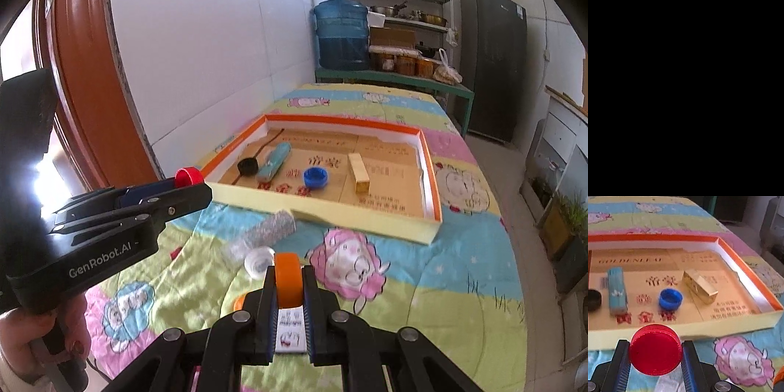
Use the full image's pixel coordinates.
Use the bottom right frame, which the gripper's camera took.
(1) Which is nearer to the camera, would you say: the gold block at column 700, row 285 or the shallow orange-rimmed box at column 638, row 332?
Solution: The shallow orange-rimmed box
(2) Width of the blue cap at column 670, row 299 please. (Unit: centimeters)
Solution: 3.1 cm
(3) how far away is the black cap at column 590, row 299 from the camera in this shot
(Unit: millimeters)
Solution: 258 mm
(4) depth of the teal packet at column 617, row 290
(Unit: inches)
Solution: 10.8 in
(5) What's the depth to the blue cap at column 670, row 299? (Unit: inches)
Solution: 11.4 in
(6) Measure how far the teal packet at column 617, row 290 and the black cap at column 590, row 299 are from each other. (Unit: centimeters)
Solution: 3.8 cm
